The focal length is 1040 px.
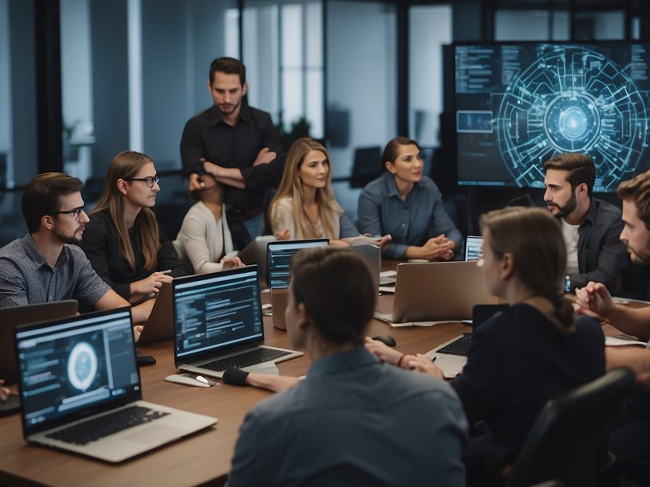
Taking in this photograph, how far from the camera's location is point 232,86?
6.11 m

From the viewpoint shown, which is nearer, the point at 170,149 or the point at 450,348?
the point at 450,348

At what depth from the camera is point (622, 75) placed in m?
7.02

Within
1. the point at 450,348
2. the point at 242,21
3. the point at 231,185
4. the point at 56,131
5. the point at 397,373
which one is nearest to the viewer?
the point at 397,373

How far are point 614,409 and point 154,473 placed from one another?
1106mm

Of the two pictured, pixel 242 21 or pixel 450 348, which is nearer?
pixel 450 348

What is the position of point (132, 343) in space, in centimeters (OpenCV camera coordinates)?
(-54, 28, 294)

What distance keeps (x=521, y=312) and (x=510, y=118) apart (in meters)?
4.86

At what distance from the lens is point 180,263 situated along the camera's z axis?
491 centimetres

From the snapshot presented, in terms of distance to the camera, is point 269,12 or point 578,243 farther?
point 269,12

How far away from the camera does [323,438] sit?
6.71 feet

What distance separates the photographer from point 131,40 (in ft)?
27.7

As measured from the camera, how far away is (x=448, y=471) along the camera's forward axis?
2133 millimetres

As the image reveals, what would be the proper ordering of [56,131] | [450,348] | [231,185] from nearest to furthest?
[450,348]
[231,185]
[56,131]

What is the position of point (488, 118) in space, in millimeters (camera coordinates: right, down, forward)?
(1154, -886, 7405)

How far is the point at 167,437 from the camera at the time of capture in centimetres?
267

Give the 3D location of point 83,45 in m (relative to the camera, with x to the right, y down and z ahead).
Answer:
(-1.88, -1.54, 8.01)

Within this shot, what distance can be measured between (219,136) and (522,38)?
5.75 m

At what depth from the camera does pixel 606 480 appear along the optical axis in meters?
3.32

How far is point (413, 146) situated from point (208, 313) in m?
2.82

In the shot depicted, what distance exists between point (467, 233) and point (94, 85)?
3.47 m

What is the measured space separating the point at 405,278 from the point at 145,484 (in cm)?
191

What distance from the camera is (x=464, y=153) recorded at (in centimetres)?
745
